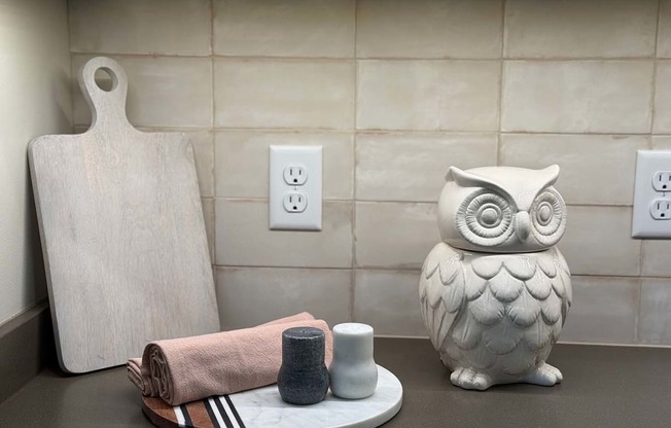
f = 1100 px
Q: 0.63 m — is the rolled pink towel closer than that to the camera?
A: No
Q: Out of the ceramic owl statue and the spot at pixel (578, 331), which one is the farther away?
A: The spot at pixel (578, 331)
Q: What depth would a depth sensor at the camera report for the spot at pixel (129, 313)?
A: 1.40 m
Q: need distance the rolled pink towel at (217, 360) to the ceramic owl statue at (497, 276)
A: 0.34 m
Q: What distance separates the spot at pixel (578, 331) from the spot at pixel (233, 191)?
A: 0.52 m
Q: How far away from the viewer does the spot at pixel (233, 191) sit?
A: 1.52 m
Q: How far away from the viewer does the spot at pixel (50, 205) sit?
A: 1.36 m
